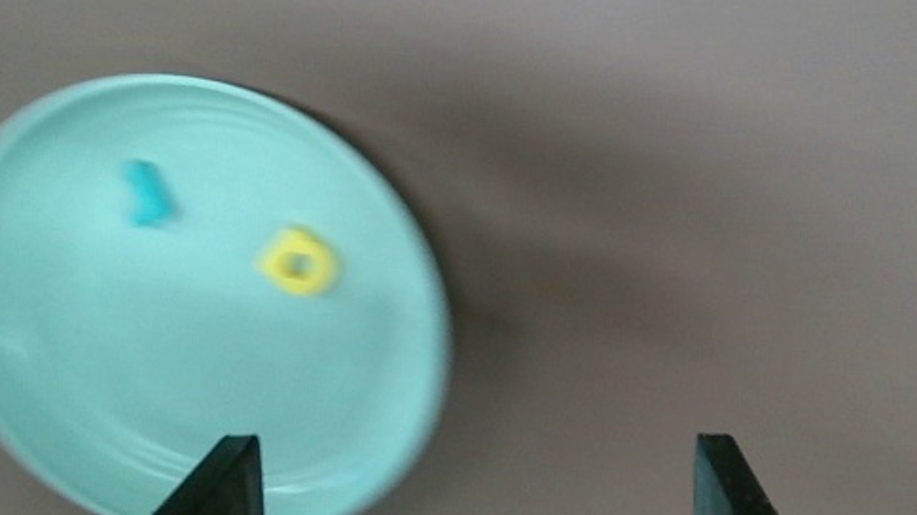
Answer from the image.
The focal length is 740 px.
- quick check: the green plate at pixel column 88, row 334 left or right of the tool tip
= left
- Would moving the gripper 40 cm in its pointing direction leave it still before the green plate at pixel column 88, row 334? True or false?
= False.
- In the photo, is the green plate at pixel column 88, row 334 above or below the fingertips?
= Above.
